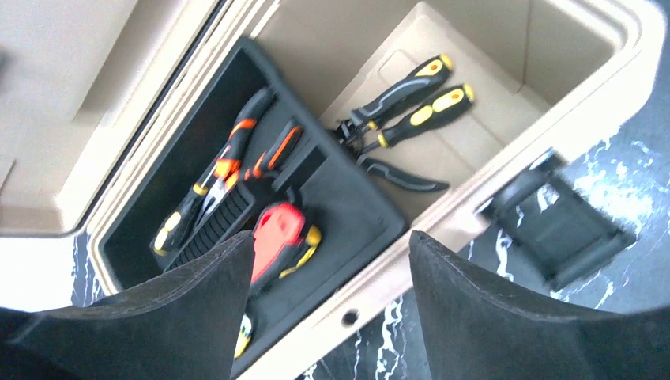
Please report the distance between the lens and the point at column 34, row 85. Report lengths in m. 0.256 m
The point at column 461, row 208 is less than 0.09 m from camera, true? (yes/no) no
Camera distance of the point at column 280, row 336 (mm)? 247 mm
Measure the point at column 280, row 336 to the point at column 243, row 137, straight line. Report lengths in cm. 17.4 cm
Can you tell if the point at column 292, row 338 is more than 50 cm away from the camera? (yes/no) no
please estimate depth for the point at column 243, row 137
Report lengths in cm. 31.3 cm
